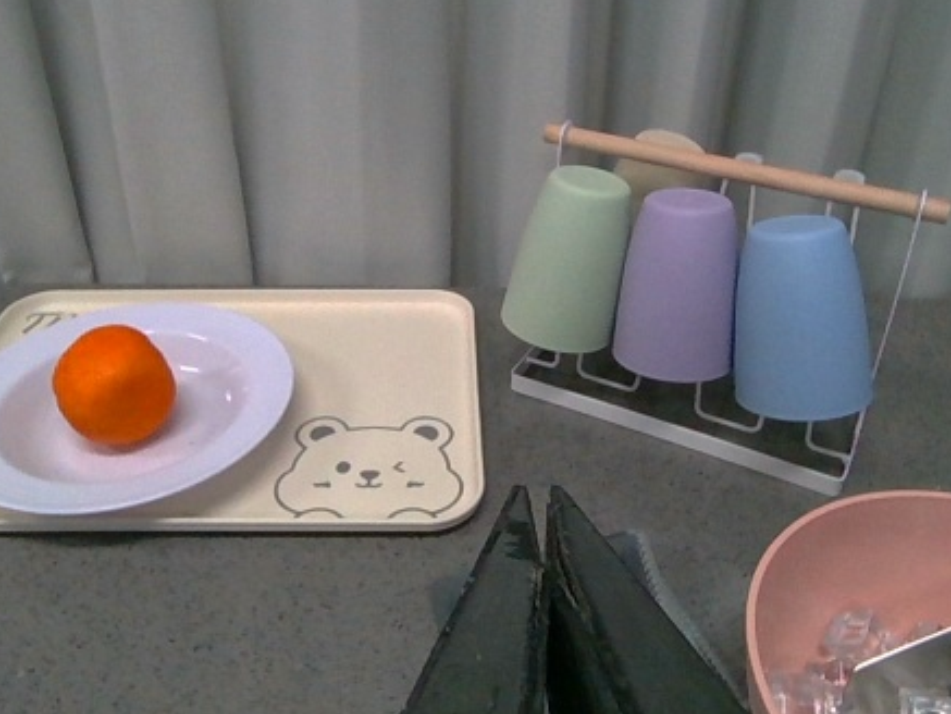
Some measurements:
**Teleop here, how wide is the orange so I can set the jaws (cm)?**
7.0cm.

